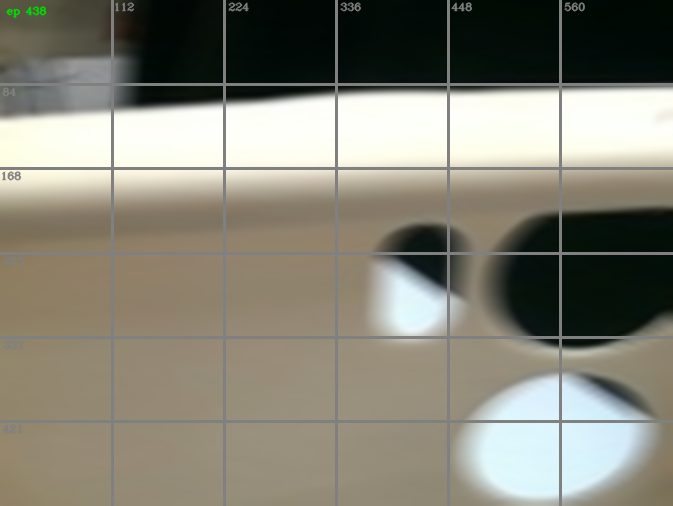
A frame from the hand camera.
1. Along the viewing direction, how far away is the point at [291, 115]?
0.07 m
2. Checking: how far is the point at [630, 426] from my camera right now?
0.51 m
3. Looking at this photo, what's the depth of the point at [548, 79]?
1.27 m
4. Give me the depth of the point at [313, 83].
1.57 m
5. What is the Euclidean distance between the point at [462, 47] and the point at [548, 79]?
0.15 m
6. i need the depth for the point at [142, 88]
1.54 m
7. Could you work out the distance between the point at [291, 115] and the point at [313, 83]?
1.52 m
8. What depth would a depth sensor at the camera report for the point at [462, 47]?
1.38 m
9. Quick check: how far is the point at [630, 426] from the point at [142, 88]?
1.18 m
